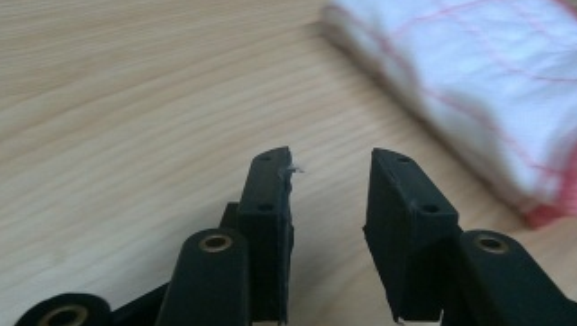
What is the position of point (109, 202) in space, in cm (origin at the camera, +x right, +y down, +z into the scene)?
(-6.0, 1.3, 13.1)

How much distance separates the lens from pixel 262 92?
169 millimetres

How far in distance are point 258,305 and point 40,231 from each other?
0.084 m

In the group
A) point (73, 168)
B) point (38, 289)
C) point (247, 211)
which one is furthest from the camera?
point (73, 168)

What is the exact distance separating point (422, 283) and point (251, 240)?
3.5 cm

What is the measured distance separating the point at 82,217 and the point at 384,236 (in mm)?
97

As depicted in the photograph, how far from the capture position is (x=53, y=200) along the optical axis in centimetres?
12.9

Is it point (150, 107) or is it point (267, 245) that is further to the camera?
point (150, 107)

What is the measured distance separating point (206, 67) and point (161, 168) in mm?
55

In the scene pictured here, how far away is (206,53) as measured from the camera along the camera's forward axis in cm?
17.8

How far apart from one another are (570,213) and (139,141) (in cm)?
15.6

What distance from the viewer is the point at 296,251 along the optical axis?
12.9 cm

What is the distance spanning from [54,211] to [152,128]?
44mm

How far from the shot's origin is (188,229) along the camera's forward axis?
0.129 meters

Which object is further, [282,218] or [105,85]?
[105,85]

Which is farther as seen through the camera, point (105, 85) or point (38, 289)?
point (105, 85)

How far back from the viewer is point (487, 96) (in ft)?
0.492

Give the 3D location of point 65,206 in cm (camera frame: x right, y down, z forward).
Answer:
(-7.3, 1.4, 12.9)

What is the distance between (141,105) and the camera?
0.514 ft

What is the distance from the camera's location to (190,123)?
0.154 m

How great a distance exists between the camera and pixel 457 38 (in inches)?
6.67

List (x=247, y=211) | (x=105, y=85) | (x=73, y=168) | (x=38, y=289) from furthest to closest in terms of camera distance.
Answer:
(x=105, y=85) > (x=73, y=168) > (x=38, y=289) > (x=247, y=211)

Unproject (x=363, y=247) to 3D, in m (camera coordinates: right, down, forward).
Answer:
(0.026, 0.029, 0.133)
